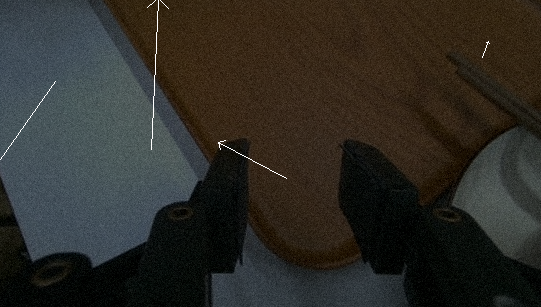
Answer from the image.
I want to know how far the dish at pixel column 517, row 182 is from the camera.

0.154 m.

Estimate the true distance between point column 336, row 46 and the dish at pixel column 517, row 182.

0.125 m.

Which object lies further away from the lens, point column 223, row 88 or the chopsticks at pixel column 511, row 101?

Point column 223, row 88.

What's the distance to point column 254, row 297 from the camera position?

0.136 m.

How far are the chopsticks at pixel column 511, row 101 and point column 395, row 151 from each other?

0.056 m.

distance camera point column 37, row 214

0.147 m.

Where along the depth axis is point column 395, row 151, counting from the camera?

0.166 m.

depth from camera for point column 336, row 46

0.196 m.

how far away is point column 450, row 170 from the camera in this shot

0.163 m.

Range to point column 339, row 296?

0.138 m.

